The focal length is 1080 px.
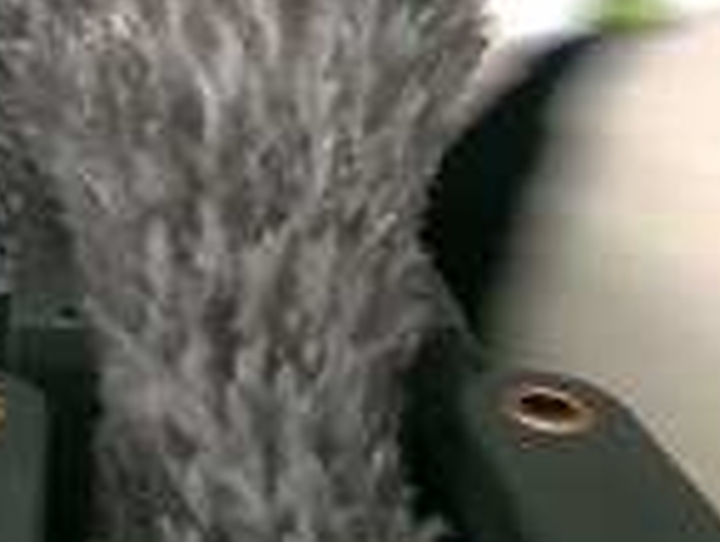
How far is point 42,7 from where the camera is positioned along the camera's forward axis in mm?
80

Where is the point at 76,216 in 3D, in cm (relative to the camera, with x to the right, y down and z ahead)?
(-2.1, -0.4, 7.9)

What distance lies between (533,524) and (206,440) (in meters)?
0.021

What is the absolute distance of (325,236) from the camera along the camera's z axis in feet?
0.253

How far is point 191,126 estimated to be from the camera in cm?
7.5

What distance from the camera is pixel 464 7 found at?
8.4 cm

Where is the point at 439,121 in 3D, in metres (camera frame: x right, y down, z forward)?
(0.006, -0.011, 0.083)

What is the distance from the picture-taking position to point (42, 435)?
69 mm

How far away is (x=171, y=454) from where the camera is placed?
0.074 meters

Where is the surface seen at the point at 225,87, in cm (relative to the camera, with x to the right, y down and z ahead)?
(-0.9, -1.3, 7.5)

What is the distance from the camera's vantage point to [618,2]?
348mm

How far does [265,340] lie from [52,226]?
1.12 inches

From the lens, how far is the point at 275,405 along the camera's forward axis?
2.93 inches

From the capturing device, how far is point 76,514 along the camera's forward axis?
79 millimetres
